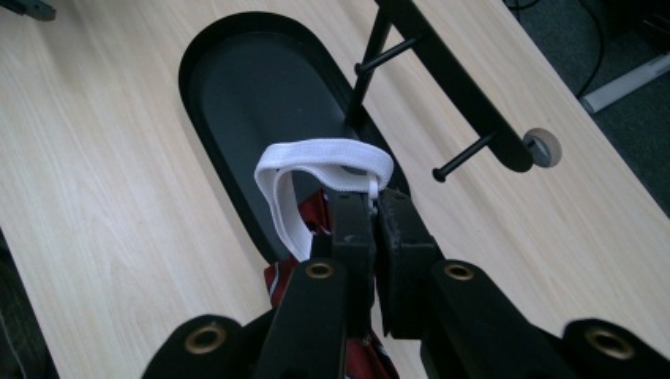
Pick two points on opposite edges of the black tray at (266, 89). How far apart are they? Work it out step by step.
Physical size ≈ 16.4 cm
Opposite edges: (213, 163), (344, 81)
Size in the image = √((344 - 213)² + (163 - 81)²) = 155 px
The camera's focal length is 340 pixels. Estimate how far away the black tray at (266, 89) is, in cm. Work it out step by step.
Depth = focal length × physical size / size in the image = 340 × 16.4 / 155 = 36.0 cm
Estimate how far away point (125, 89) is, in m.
0.35
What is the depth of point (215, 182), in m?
0.34
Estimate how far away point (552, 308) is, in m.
0.35
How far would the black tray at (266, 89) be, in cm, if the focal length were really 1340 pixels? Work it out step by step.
Depth = focal length × physical size / size in the image = 1340 × 16.4 / 155 = 141.8 cm
